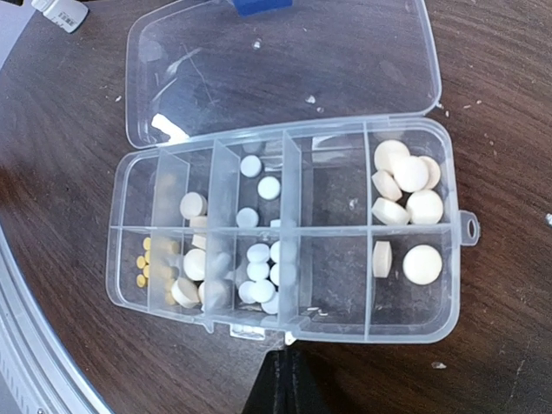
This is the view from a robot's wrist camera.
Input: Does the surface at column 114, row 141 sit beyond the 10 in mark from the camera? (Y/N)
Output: N
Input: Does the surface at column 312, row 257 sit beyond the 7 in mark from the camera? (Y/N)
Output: N
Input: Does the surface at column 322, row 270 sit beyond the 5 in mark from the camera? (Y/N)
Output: N
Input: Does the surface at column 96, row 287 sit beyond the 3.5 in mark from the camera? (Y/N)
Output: Y
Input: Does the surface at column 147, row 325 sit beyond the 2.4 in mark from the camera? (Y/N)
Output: Y
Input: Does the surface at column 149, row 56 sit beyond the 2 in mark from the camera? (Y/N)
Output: Y
